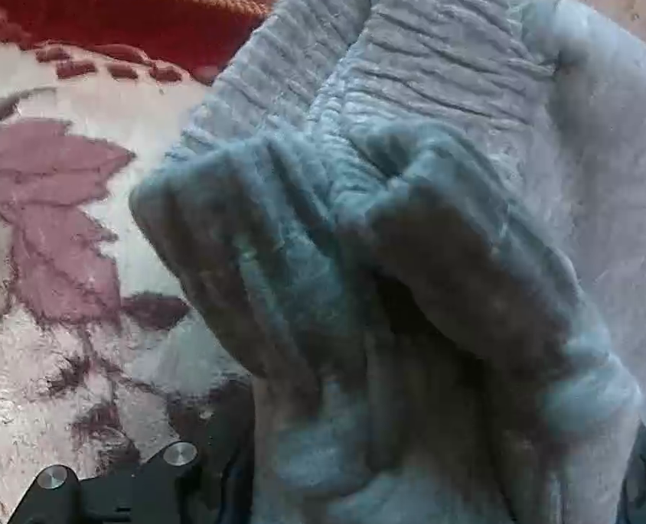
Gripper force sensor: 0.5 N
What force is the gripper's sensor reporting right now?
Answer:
0.5 N
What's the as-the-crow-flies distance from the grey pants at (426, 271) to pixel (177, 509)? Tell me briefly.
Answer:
Straight line: 57mm.
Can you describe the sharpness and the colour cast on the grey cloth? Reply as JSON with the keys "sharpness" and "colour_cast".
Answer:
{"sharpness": "somewhat soft", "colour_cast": "bluish-green"}
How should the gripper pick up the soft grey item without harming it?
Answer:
Pinch a raised fold gently and lift slowly so the fabric doesn't stretch or snag.
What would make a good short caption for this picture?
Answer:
Soft grey garment on floral fabric
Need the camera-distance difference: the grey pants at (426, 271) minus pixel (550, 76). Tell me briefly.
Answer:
-43mm, approximately.
